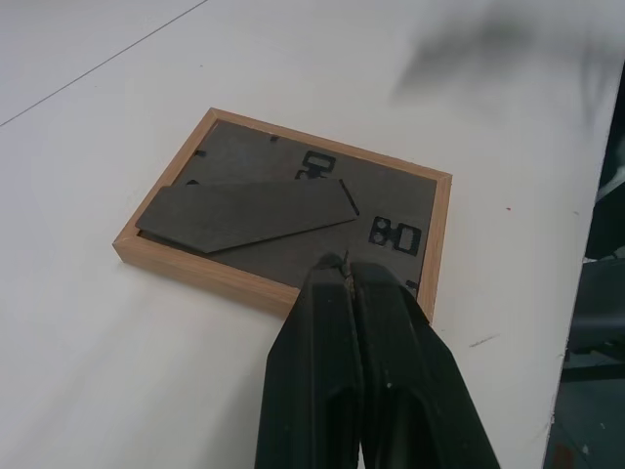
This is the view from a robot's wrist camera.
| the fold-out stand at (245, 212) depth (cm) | 17.5 |
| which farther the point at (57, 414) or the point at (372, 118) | point at (372, 118) |
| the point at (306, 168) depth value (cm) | 19.6 |
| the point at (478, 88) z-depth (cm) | 29.0 |
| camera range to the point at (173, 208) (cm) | 17.4 |
